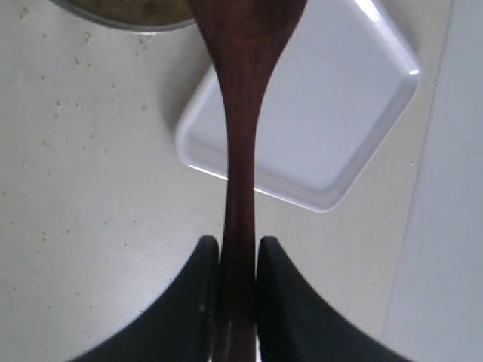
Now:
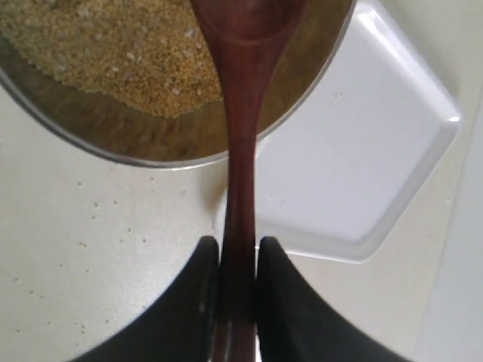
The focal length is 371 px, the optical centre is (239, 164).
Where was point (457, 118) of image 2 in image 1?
[418, 72]
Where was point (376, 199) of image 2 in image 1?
[339, 148]
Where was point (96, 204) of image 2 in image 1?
[58, 103]
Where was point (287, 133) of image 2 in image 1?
hidden
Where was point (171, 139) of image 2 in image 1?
[121, 14]
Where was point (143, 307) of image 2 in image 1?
[108, 222]
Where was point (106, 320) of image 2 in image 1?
[71, 230]
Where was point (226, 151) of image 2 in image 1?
[171, 28]
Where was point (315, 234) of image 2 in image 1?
[278, 175]
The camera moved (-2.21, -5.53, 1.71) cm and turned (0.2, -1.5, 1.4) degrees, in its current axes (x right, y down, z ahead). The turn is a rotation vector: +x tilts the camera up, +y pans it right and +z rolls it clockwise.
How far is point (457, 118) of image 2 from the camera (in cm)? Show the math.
Match in image 1: (418, 72)
Lens distortion: small
Corrected for the turn = (418, 72) rotated by (-0.2, 1.5, -1.4) degrees = (428, 68)
Parallax in y = 68 - 118 = -50 px
Pixels from centre = 68 - 164 = -96 px
Depth = (focal length * move down - pixels from centre * move ahead) / parallax = (371 * (-5.53) - (-96) * 1.71) / (-50) = (-2051.63 - (-164.16)) / (-50) = -1887.47 / (-50) = 37.7 cm
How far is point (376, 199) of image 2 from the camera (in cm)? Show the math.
Match in image 1: (339, 148)
Lens distortion: small
Corrected for the turn = (339, 148) rotated by (-0.2, 1.5, -1.4) degrees = (349, 147)
Parallax in y = 147 - 199 = -52 px
Pixels from centre = 147 - 164 = -17 px
Depth = (focal length * move down - pixels from centre * move ahead) / parallax = (371 * (-5.53) - (-17) * 1.71) / (-52) = (-2051.63 - (-29.07)) / (-52) = -2022.56 / (-52) = 38.9 cm
